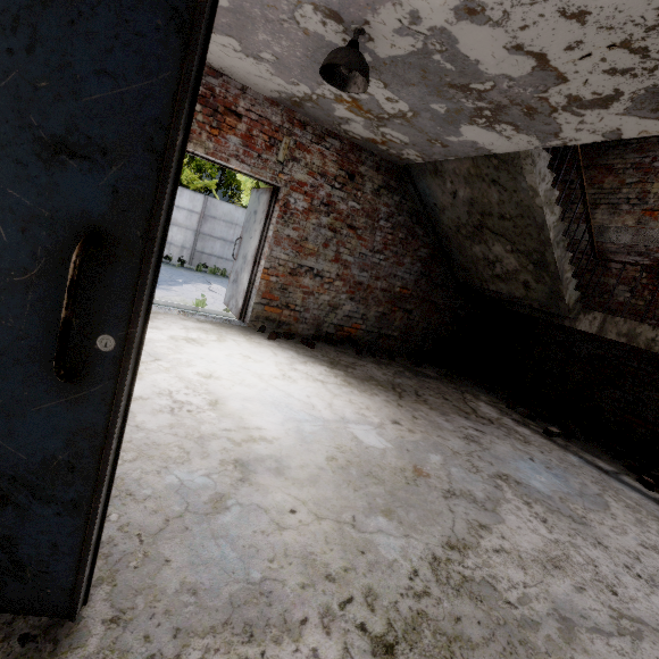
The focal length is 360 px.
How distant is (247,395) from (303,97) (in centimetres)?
374

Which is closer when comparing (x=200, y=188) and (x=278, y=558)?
(x=278, y=558)

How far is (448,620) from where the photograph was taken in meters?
1.69

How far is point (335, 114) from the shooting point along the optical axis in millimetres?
4736

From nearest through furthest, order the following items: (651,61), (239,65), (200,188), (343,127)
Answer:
(651,61), (239,65), (343,127), (200,188)

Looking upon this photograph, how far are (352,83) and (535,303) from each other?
15.1ft

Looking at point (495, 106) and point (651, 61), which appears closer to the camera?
point (651, 61)

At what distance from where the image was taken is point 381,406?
4.12 metres

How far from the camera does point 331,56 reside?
2.80m

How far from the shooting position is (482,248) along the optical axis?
6077mm

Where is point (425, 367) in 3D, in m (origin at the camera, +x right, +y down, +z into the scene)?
(1.79, 0.70, 6.79)

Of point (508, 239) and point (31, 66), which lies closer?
point (31, 66)

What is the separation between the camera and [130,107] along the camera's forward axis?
92 centimetres

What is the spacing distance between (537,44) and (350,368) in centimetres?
388

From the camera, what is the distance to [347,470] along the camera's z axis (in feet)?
8.64

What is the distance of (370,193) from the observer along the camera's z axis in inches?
237

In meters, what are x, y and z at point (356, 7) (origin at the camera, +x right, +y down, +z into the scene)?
(0.20, -2.38, 2.65)

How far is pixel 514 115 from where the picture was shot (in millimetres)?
3462

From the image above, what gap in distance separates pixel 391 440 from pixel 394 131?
12.7 ft

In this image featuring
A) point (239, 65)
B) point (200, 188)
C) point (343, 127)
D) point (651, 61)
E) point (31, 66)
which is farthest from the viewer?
point (200, 188)

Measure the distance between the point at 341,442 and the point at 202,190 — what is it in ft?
81.4

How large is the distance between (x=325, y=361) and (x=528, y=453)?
8.79ft

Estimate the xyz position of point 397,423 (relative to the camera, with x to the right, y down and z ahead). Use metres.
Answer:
(0.70, 0.97, 3.78)
